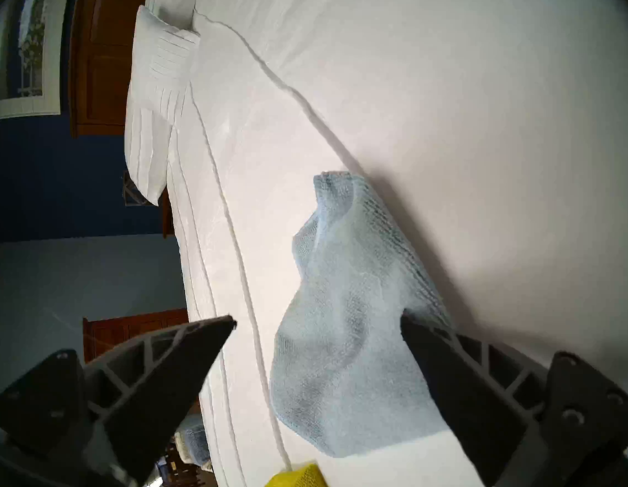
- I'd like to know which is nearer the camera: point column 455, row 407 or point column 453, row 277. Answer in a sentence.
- Depth-wise, of point column 455, row 407 and point column 453, row 277, the nearer is point column 455, row 407.
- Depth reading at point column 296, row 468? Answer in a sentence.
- From the viewpoint of this photo, point column 296, row 468 is 23.1 centimeters away.
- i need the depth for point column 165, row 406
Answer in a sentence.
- Point column 165, row 406 appears at a camera distance of 6.7 centimeters.
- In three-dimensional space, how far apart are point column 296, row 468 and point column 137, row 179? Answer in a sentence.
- The distance separating point column 296, row 468 and point column 137, row 179 is roughly 141.0 centimeters.
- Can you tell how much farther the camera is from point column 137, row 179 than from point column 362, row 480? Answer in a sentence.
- In this image, point column 137, row 179 is behind point column 362, row 480 by roughly 107.4 centimeters.
